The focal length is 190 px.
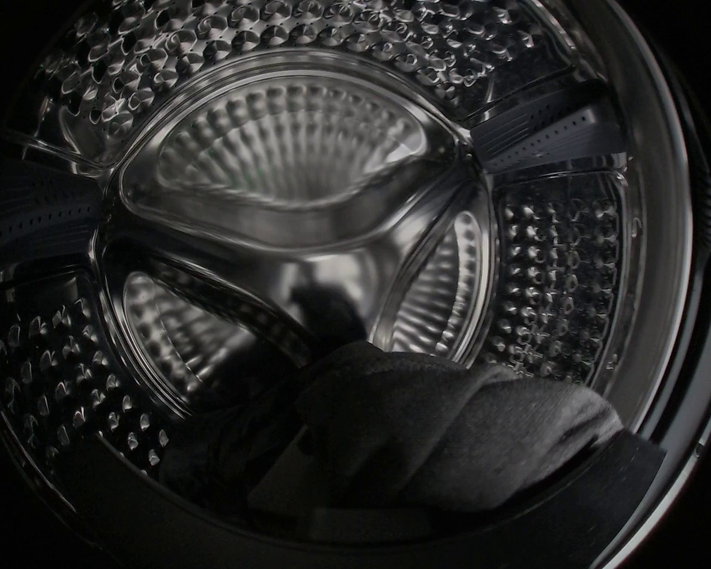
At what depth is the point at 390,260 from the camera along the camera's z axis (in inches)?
6.94

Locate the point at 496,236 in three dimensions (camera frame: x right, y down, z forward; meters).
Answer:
(0.216, -0.072, 0.248)

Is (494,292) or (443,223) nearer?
(443,223)

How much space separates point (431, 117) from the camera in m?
0.188

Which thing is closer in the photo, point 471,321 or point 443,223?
point 443,223

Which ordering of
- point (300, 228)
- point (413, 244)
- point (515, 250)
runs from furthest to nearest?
point (515, 250) → point (413, 244) → point (300, 228)

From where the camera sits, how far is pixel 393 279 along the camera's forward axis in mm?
180

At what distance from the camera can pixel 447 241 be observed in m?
0.233

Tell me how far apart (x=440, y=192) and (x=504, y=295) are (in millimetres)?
183

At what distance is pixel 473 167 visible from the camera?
20.7 cm

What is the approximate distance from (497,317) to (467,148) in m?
0.249

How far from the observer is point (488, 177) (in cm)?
21.1

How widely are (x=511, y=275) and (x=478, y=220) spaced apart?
9.5cm

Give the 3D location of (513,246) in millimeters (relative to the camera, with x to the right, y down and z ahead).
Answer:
(230, -54, 228)

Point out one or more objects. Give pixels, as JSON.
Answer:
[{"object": "drum", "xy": [282, 155]}]

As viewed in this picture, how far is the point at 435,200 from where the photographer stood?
203 mm

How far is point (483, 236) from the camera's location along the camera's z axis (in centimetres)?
25.4

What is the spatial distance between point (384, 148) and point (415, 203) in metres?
0.067
